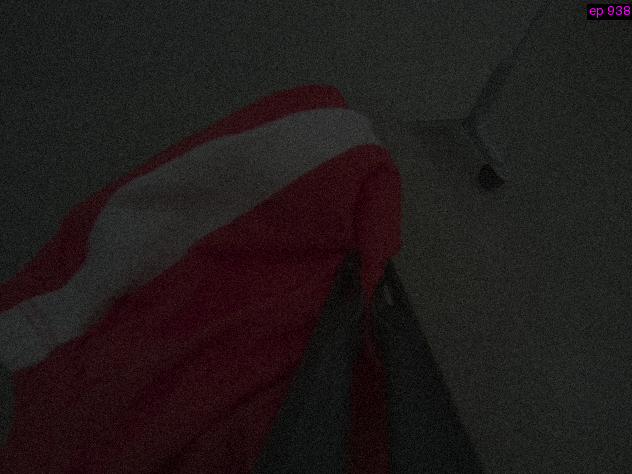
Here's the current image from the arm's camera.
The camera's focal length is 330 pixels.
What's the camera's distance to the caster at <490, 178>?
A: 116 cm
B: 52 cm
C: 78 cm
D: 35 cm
C
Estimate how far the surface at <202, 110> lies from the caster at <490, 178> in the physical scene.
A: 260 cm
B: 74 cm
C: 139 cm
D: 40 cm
B
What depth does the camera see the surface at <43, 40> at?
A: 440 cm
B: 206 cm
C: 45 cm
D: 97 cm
C
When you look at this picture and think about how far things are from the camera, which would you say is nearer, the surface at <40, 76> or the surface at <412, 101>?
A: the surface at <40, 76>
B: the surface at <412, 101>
A
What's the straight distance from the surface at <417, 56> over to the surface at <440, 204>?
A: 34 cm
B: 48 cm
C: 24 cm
B
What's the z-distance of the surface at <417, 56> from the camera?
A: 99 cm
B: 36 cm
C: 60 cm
C
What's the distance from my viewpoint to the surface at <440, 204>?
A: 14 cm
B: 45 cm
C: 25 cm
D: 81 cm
C
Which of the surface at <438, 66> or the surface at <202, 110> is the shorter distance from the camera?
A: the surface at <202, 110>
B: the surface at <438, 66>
A
